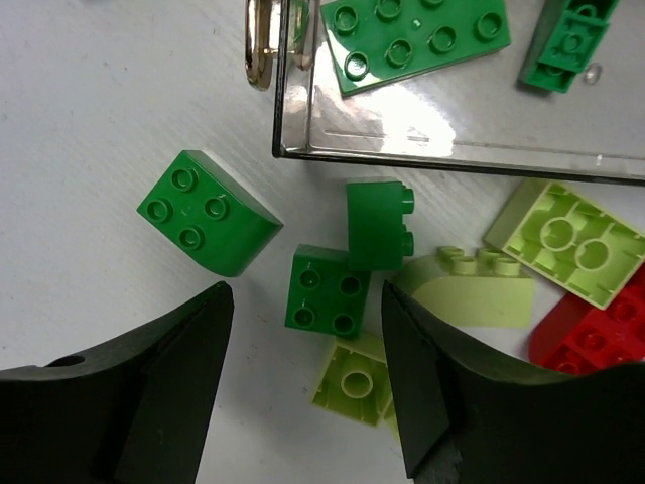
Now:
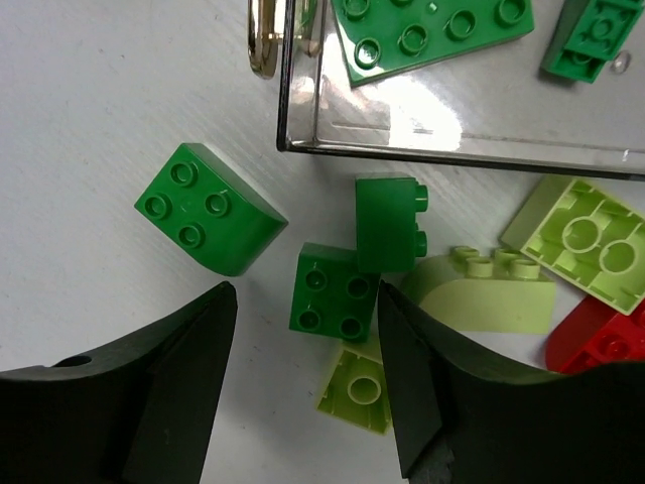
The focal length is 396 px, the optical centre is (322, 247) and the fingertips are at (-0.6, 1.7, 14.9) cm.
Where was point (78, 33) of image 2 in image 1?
[82, 47]
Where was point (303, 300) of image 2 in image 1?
[298, 299]
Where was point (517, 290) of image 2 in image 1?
[499, 287]
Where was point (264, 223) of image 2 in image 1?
[260, 225]
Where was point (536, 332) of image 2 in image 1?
[518, 326]
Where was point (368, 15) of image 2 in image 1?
[357, 31]
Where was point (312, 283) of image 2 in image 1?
[307, 282]
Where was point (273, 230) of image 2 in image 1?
[269, 232]
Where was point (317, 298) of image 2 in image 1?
[311, 296]
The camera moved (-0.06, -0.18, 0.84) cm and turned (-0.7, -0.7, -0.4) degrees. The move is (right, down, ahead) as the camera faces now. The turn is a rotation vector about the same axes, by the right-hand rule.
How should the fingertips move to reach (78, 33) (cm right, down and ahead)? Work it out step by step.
Same point in image 1: (82, 47)
Lens distortion: small
Corrected for the turn = (82, 47) rotated by (0.7, 0.7, 0.4) degrees = (89, 41)
Parallax in x = 89 - 78 = 11 px
Pixels from centre = 89 - 322 = -233 px
Depth = (focal length * move right - pixels from centre * move ahead) / parallax = (396 * (-0.06) - (-233) * 0.84) / 11 = (-23.76 - (-195.72)) / 11 = 171.96 / 11 = 15.6 cm
Right of the camera: about -9.8 cm
Down from the camera: about -8.6 cm
From the fingertips = (right, down, depth) - fingertips = (-9.8, -8.6, 15.6) - (-0.6, 1.7, 14.9) = (-9.2, -10.3, 0.7) cm
If I closed now, would that point be between the fingertips? no
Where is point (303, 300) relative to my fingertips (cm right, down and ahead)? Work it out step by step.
Same point in image 1: (298, 299)
Lens distortion: small
Corrected for the turn = (298, 299) rotated by (0.7, 0.7, 0.4) degrees = (303, 294)
Parallax in y = 294 - 300 = -6 px, too small to triangulate
Depth by eye: about 14.9 cm
Right of the camera = (x - centre x) * depth / focal length = (303 - 322) * 14.9 / 396 = -0.7 cm
Down from the camera = (y - centre y) * depth / focal length = (300 - 247) * 14.9 / 396 = 2.0 cm
From the fingertips = (right, down, depth) - fingertips = (-0.7, 2.0, 14.9) - (-0.6, 1.7, 14.9) = (-0.1, 0.3, 0.0) cm
If I closed now, would that point be between the fingertips? yes
